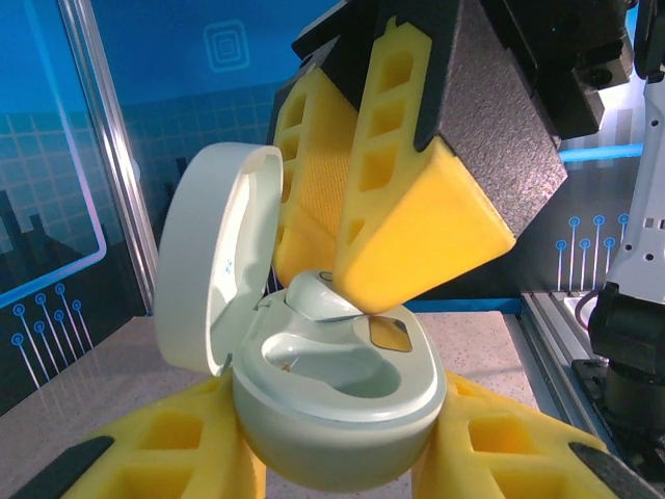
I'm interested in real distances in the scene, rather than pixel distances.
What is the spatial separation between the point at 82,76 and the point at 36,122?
13.3 cm

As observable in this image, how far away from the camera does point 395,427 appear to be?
0.060m

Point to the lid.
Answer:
(223, 251)

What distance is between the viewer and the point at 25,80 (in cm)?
62.3

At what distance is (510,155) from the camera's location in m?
0.090

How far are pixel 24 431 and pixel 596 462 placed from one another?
0.669 meters

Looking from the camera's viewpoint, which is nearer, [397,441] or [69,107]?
[397,441]

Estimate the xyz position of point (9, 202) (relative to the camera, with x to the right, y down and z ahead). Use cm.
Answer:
(-47.4, -6.9, 58.8)

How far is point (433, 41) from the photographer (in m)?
0.083

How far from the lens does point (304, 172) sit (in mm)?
112

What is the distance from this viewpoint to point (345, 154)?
0.121 metres

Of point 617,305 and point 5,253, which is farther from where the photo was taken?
point 5,253

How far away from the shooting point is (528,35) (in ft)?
0.340

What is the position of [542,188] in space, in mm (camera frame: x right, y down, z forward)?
(52, -15, 100)

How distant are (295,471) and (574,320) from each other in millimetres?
669

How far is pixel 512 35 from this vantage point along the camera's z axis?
0.337 feet

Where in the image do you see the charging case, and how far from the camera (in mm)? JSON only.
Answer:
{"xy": [343, 411], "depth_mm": 59}

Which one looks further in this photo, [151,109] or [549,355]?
[151,109]

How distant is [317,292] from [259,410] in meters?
0.033
